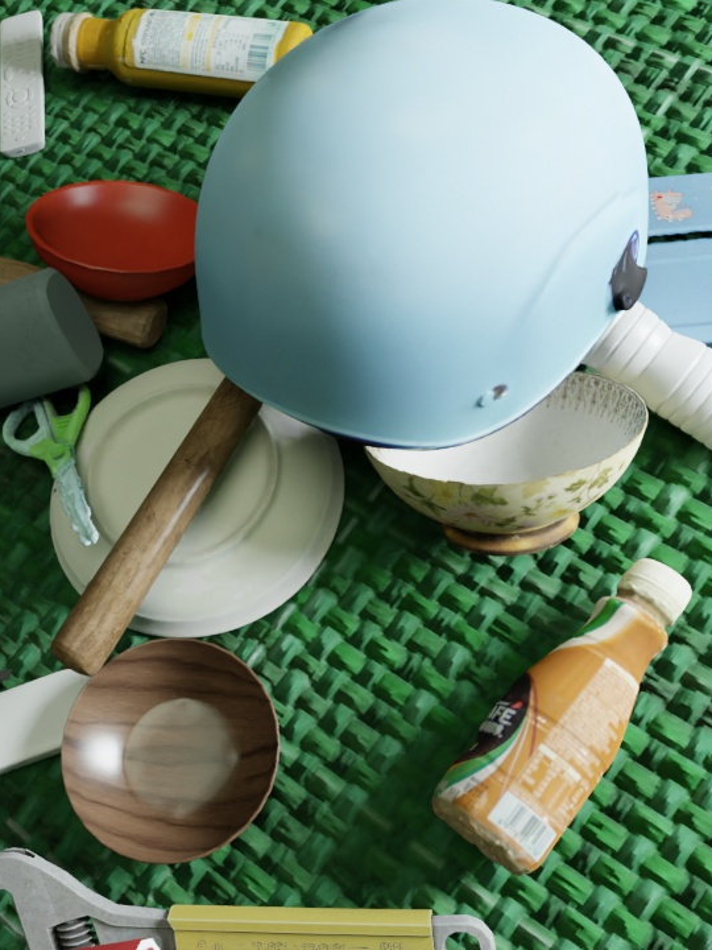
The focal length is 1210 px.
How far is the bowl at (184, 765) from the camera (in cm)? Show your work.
Edges: (170, 638), (170, 863)
Real size ~ 12.1 cm
Size in the image = 863 - 638 = 225 px
Distance = focal length * real size / size in the image = 1210 * 12.1 / 225 = 65.1 cm
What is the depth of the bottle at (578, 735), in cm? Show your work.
Edges: (674, 569), (476, 847)
Real size ~ 16.8 cm
Size in the image = sqrt((674 - 476)**2 + (847 - 569)**2) = 341 px
Distance = focal length * real size / size in the image = 1210 * 16.8 / 341 = 59.6 cm
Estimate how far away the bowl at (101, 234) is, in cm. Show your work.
Edges: (26, 229), (195, 229)
Real size ~ 10.8 cm
Size in the image = 195 - 26 = 169 px
Distance = focal length * real size / size in the image = 1210 * 10.8 / 169 = 77.3 cm
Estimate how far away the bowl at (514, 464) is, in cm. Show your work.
Edges: (399, 498), (646, 408)
Real size ~ 13.9 cm
Size in the image = sqrt((646 - 399)**2 + (498 - 408)**2) = 263 px
Distance = focal length * real size / size in the image = 1210 * 13.9 / 263 = 64.0 cm
